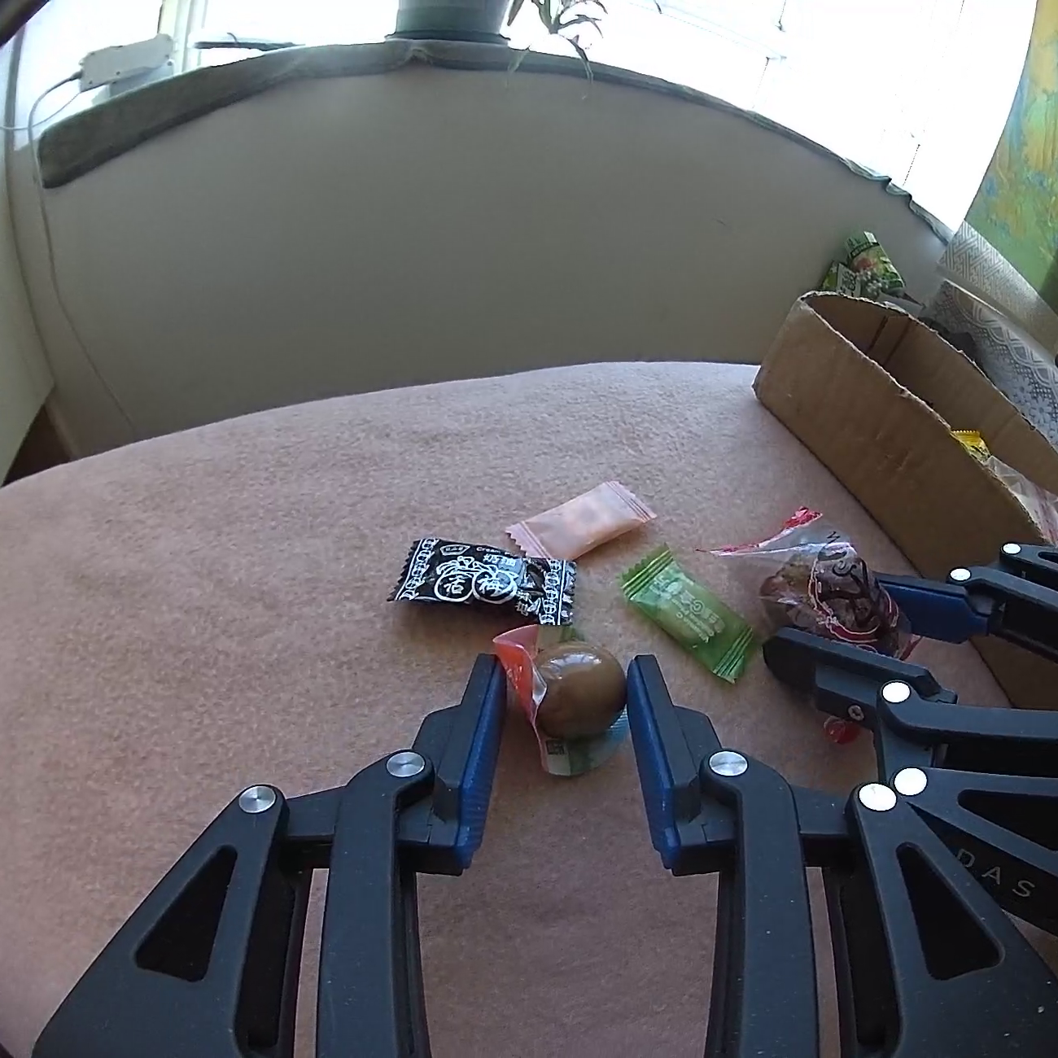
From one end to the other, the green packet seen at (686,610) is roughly five centimetres.
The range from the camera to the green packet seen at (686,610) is fifteen centimetres.
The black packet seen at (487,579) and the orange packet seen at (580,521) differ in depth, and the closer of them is the black packet.
